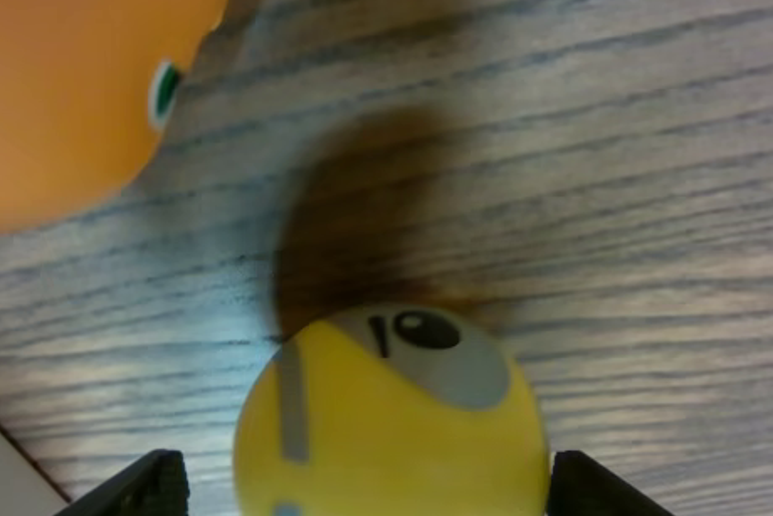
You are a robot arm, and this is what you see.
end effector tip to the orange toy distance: 3.0 inches
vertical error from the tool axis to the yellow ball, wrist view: up: 0.5 inches
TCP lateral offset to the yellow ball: right: 0.2 inches
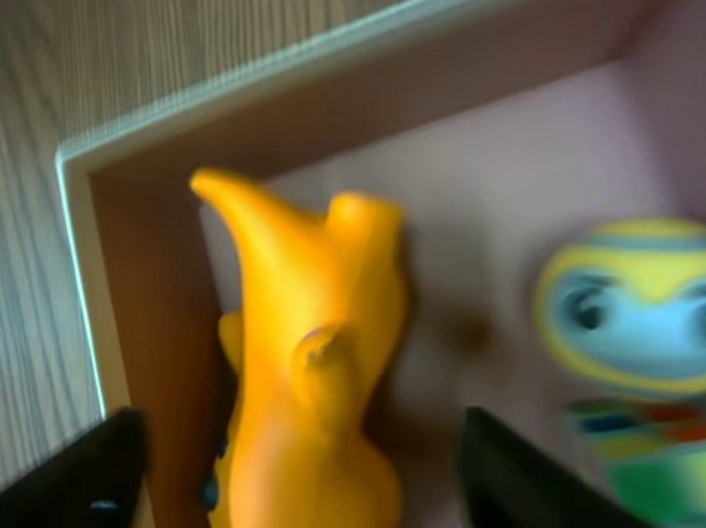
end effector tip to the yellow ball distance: 4.3 inches
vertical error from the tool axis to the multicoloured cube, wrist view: down: 1.2 inches
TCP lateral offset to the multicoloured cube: right: 4.1 inches
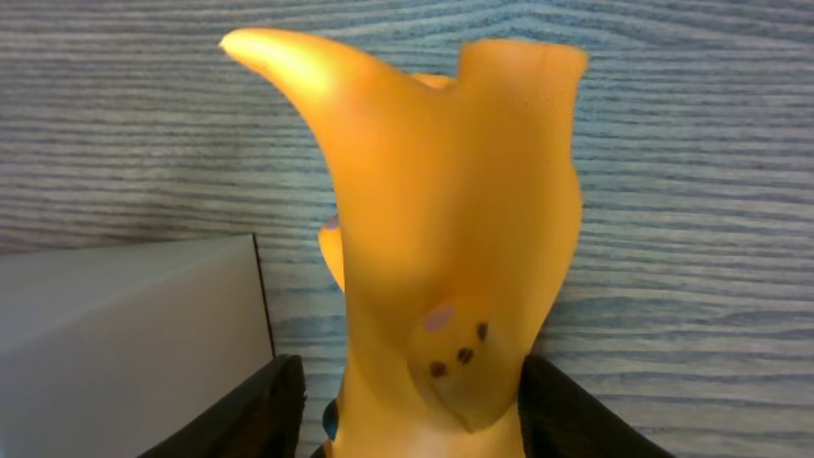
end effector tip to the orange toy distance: 2.1 inches
